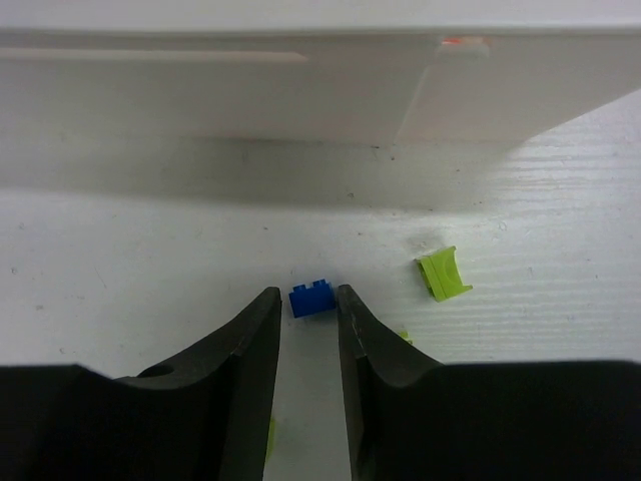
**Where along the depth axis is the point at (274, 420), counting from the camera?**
Estimated at 15.6 centimeters.

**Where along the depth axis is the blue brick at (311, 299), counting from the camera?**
Estimated at 15.2 centimeters.

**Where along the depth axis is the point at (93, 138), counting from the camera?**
Estimated at 16.7 centimeters.

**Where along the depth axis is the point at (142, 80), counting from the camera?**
Estimated at 9.2 centimeters.

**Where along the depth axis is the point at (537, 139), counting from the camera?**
Estimated at 14.6 centimeters.

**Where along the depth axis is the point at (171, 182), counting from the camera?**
Estimated at 16.2 centimeters.

